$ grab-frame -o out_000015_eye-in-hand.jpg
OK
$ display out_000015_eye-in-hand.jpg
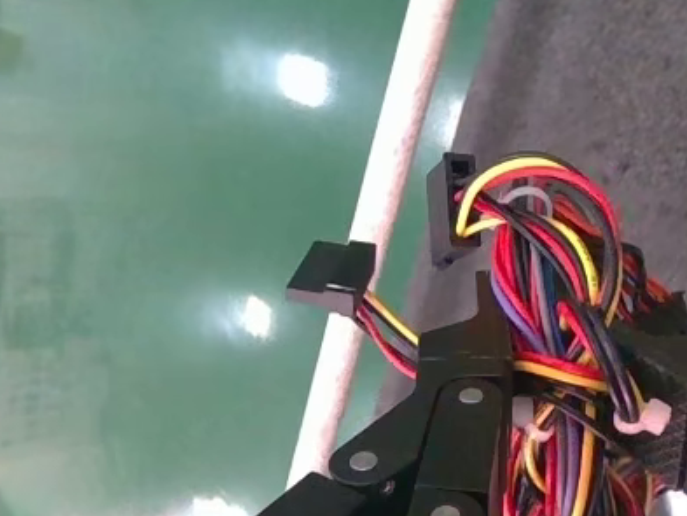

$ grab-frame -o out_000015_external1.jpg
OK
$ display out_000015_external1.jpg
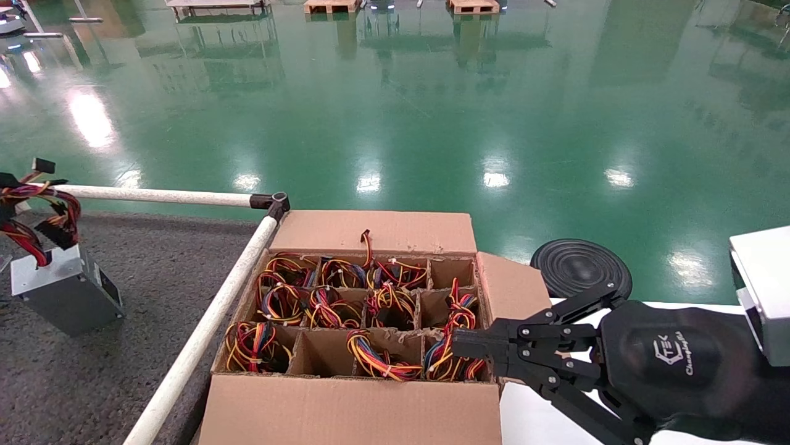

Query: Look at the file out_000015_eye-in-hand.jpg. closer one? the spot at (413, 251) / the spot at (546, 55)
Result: the spot at (546, 55)
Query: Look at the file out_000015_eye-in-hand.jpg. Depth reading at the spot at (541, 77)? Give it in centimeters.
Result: 47.5 centimeters
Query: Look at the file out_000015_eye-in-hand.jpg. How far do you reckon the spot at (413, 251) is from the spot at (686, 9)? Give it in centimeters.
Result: 24.5 centimeters
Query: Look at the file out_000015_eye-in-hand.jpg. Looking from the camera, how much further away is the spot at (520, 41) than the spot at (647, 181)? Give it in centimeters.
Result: 7.0 centimeters
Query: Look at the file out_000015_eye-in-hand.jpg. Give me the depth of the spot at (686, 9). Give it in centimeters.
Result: 39.7 centimeters
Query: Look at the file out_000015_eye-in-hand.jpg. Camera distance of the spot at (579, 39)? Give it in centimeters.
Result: 45.2 centimeters
